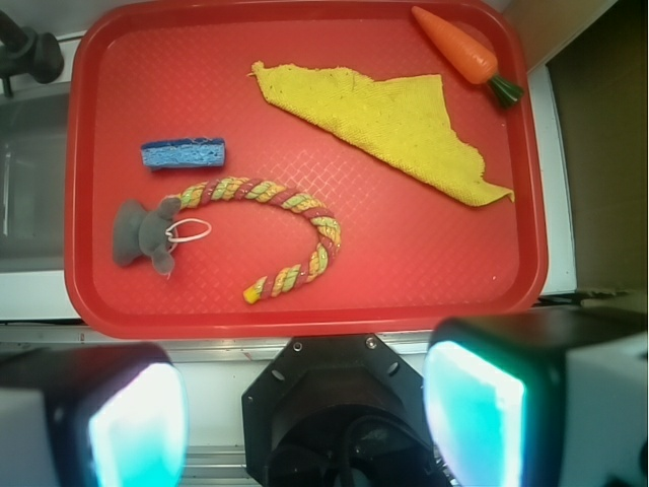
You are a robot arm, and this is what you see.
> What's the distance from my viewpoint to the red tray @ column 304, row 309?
27.8 centimetres
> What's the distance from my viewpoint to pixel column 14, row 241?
27.9 centimetres
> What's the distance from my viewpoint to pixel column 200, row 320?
27.1 centimetres
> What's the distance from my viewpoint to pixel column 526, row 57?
29.4 centimetres
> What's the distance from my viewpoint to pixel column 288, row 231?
28.0 centimetres
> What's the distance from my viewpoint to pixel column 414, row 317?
27.5 centimetres
